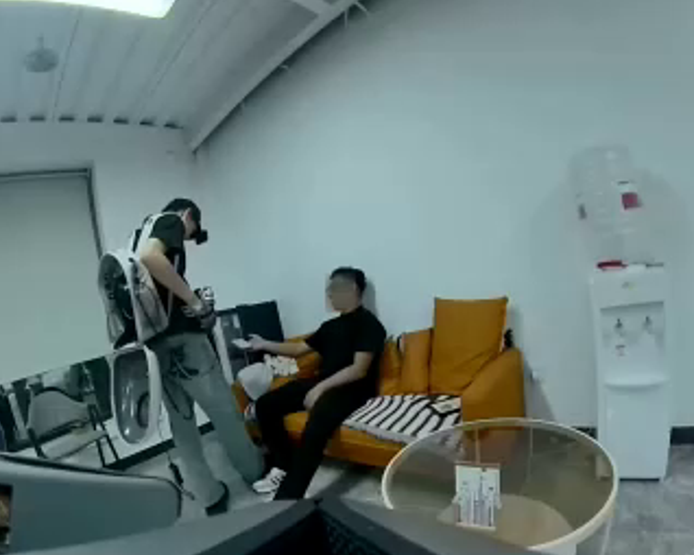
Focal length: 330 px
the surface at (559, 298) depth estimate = 1.37 meters
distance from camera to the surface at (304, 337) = 2.28 meters
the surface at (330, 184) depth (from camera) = 2.16 meters
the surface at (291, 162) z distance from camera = 2.36 meters
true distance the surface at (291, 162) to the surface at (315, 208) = 0.43 meters
